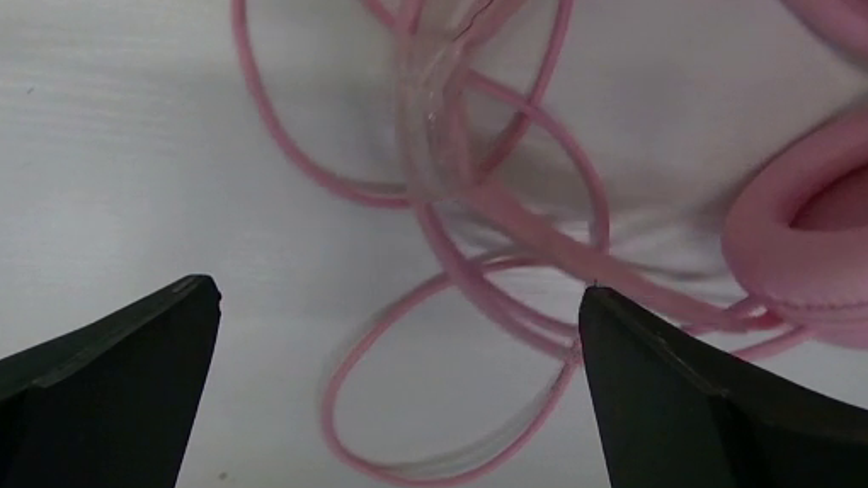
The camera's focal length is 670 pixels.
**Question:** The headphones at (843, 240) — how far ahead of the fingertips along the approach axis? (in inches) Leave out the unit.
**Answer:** 1.6

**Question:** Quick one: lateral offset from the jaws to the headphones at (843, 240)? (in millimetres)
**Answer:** 132 right

